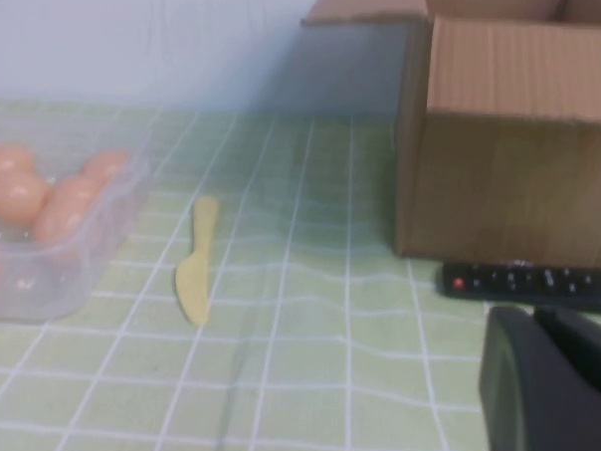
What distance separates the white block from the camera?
can't see any white block
